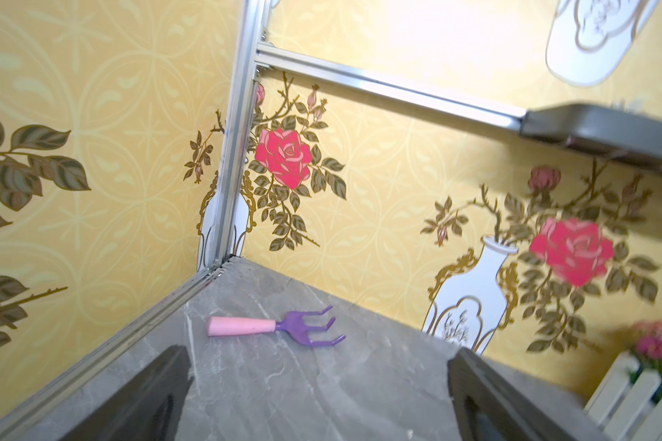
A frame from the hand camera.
the pink-handled purple rake at pixel (276, 327) depth along approach from the fingertips:
24.9 cm
the pink-handled purple rake at pixel (276, 327) left or right of hand:
left
